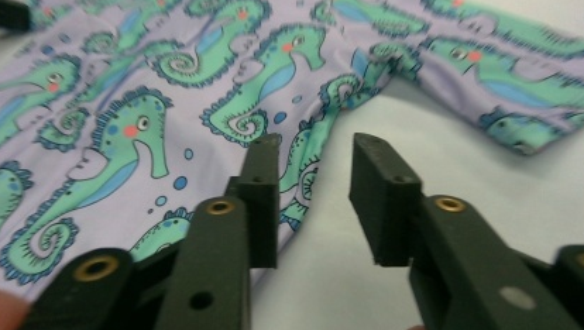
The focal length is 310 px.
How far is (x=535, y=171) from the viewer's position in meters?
0.141

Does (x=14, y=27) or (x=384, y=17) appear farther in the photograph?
(x=14, y=27)

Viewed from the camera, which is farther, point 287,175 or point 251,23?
point 251,23

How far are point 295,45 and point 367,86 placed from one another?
0.215 ft

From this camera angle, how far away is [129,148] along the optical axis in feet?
0.600

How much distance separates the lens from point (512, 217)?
0.425 feet

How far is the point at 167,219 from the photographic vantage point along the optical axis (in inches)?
6.06

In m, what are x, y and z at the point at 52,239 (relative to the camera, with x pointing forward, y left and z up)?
(0.153, 0.120, -0.037)

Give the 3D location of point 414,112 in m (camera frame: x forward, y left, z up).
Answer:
(0.174, -0.070, 0.030)

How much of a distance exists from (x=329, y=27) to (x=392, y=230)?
0.604ft

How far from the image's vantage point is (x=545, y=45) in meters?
0.190

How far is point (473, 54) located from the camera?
7.58 inches

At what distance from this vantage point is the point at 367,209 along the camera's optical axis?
8.8 centimetres

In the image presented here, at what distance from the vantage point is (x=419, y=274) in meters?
0.073

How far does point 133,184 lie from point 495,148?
191 mm

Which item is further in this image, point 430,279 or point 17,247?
point 17,247

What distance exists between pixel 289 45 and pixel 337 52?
42 millimetres

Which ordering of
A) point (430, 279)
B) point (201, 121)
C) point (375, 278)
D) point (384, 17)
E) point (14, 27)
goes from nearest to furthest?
point (430, 279), point (375, 278), point (201, 121), point (384, 17), point (14, 27)

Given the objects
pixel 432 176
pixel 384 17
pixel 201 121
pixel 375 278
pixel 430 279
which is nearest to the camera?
pixel 430 279

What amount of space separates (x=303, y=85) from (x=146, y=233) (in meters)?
0.120

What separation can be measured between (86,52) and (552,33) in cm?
34.0

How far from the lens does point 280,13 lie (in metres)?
0.248

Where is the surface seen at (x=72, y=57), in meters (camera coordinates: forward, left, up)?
(0.249, 0.178, 0.088)
